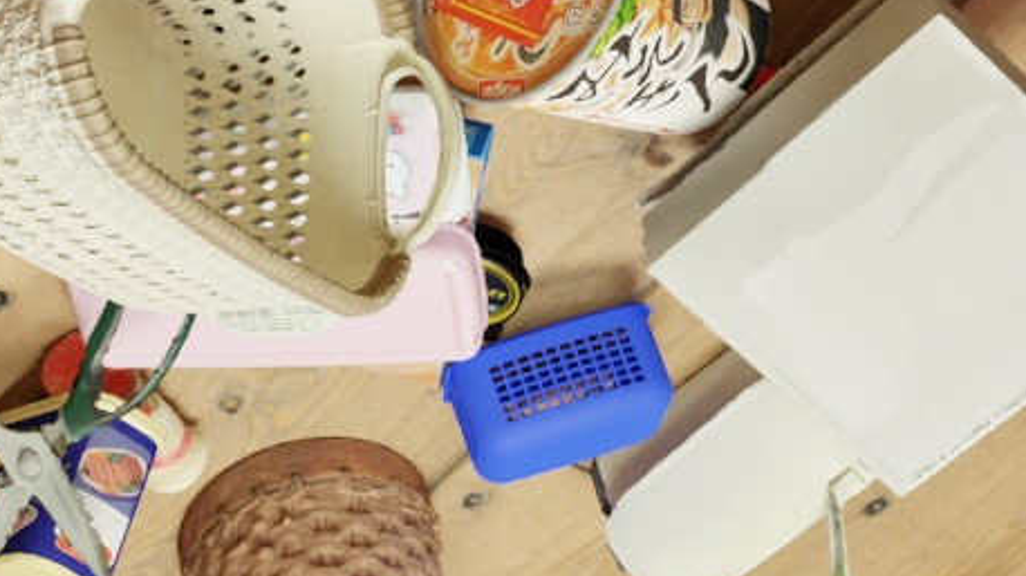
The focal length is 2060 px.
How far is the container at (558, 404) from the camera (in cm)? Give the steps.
Opposite edges: (459, 427), (664, 363)
Real size ≈ 11.4 cm
Size in the image = √((664 − 459)² + (427 − 363)²) = 215 px
Depth = focal length × real size ÷ size in the image = 2060 × 11.4 ÷ 215 = 109.2 cm
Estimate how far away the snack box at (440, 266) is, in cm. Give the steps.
Opposite edges: (491, 123), (316, 366)
Real size ≈ 14.6 cm
Size in the image = √((491 − 316)² + (366 − 123)²) = 299 px
Depth = focal length × real size ÷ size in the image = 2060 × 14.6 ÷ 299 = 100.6 cm
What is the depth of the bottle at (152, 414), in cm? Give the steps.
Opposite edges: (52, 344), (195, 482)
Real size ≈ 10.4 cm
Size in the image = √((195 − 52)² + (482 − 344)²) = 199 px
Depth = focal length × real size ÷ size in the image = 2060 × 10.4 ÷ 199 = 107.7 cm
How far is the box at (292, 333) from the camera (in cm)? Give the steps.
Opposite edges: (119, 323), (488, 320)
Real size ≈ 17.3 cm
Size in the image = √((488 − 119)² + (323 − 320)²) = 369 px
Depth = focal length × real size ÷ size in the image = 2060 × 17.3 ÷ 369 = 96.6 cm
